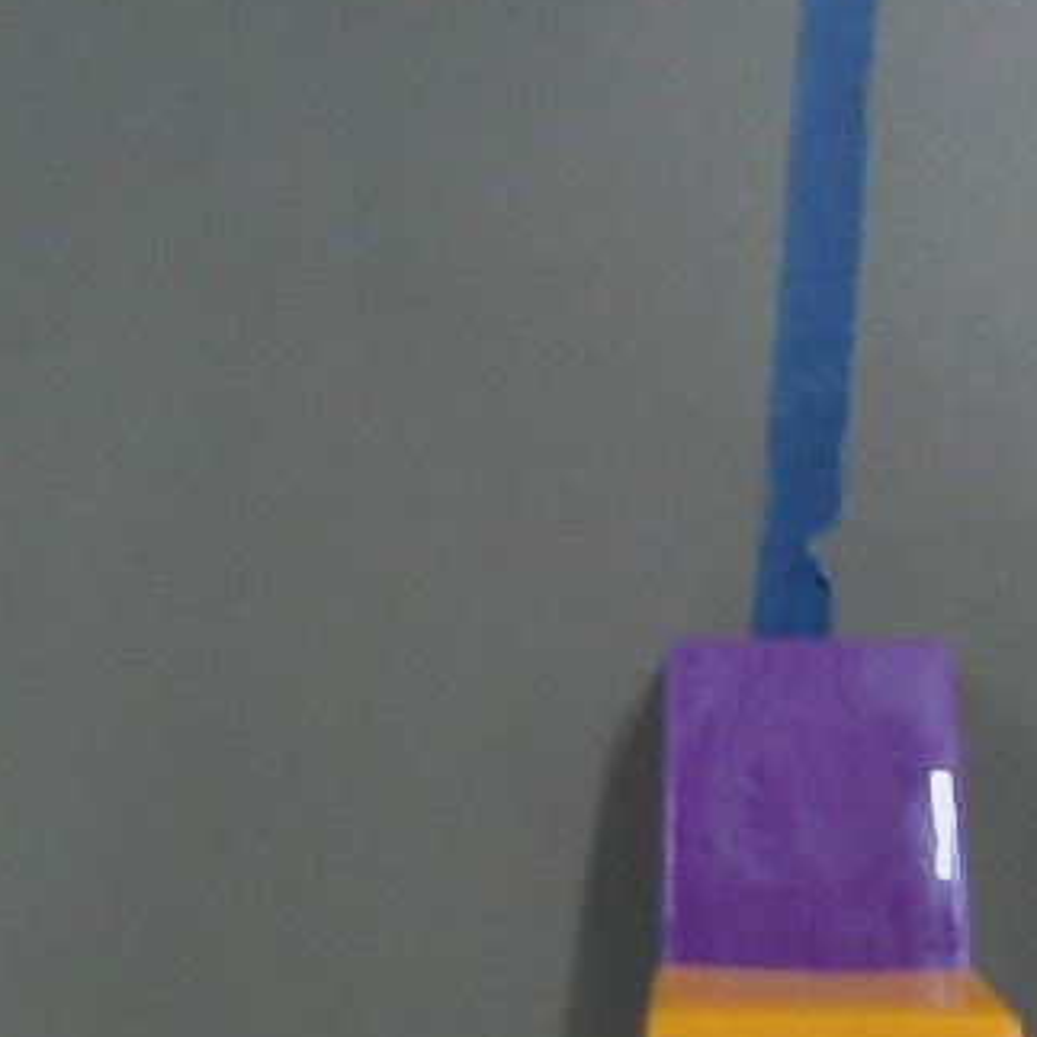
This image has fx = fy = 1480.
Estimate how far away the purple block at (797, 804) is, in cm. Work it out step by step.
Physical span ≈ 3.0 cm
Edge pixels: (666, 804), (958, 804)
Span in the image = 958 - 666 = 292 px
Distance from the camera = focal length · physical span / span in the image = 1480 · 3.0 / 292 = 15.2 cm
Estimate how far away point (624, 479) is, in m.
0.185
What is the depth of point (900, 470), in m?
0.184
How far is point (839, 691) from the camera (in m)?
0.157
